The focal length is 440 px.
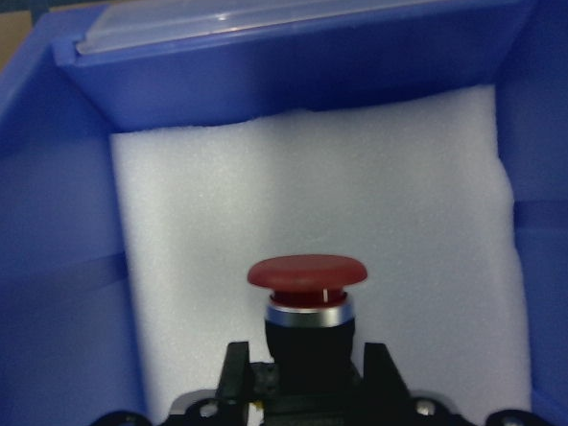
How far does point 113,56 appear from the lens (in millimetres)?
162

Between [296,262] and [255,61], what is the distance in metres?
0.081

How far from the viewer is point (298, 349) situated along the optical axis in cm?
12.7

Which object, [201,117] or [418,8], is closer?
[418,8]

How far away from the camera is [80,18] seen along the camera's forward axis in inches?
6.79

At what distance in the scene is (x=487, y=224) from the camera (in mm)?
194

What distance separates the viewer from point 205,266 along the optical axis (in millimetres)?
198

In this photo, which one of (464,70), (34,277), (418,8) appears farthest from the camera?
(464,70)

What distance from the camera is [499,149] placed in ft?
0.642

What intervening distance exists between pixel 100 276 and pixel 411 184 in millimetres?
135

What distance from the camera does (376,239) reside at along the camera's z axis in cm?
19.7

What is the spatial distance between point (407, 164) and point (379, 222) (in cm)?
2.8

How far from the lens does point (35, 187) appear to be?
0.141m

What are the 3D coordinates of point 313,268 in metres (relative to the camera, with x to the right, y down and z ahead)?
(0.009, 0.016, 0.130)

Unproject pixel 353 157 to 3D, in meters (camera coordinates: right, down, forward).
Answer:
(0.031, -0.024, 0.197)

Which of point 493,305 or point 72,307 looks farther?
point 493,305

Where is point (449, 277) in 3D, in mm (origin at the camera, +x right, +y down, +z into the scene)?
(73, 28, 196)

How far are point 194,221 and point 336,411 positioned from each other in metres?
0.110

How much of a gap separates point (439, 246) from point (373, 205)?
0.111 feet

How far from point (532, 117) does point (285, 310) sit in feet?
0.401

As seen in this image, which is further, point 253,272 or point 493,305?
point 493,305

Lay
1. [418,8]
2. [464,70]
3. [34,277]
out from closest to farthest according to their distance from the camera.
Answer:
[34,277] < [418,8] < [464,70]

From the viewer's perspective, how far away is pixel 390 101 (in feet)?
0.643
